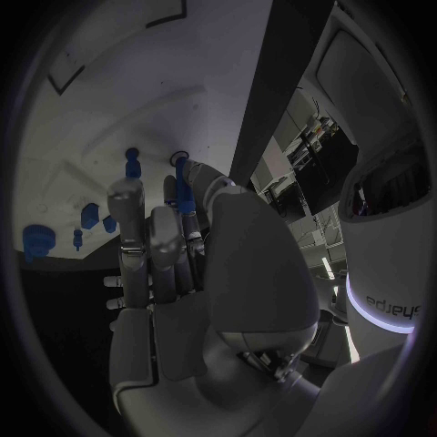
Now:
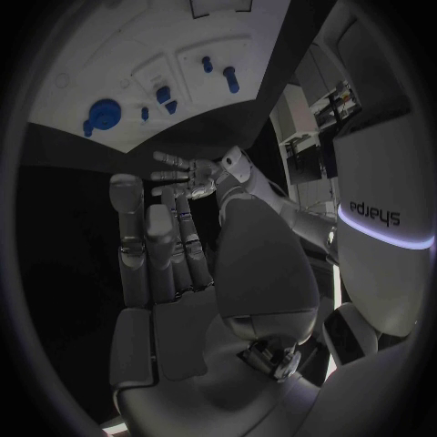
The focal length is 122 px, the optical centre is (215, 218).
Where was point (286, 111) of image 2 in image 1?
[260, 161]
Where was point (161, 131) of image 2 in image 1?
[115, 237]
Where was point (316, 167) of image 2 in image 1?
[297, 207]
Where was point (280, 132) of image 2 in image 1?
[258, 183]
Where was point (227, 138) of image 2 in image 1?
[201, 219]
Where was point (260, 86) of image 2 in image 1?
[233, 161]
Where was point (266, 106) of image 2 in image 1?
[242, 178]
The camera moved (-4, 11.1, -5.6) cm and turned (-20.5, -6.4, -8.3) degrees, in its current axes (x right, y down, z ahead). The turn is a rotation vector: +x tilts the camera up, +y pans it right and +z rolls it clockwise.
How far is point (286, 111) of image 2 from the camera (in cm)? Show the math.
Same point in image 1: (260, 161)
Lens distortion: too large to triangulate
Estimated depth: about 106.4 cm
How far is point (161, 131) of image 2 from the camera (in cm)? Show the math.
Same point in image 1: (115, 237)
Lens distortion: too large to triangulate
Estimated depth: about 27.7 cm
